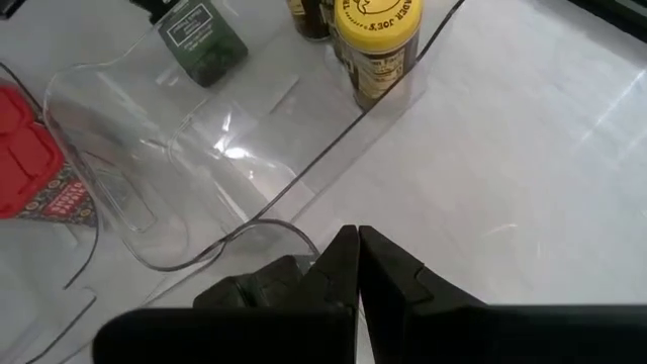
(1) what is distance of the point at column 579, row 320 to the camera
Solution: ~0.034 m
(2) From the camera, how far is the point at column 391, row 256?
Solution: ~0.080 m
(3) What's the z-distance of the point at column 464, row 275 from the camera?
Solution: ~0.248 m
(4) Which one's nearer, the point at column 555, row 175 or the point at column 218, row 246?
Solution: the point at column 555, row 175
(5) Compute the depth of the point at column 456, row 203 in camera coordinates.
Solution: ~0.261 m
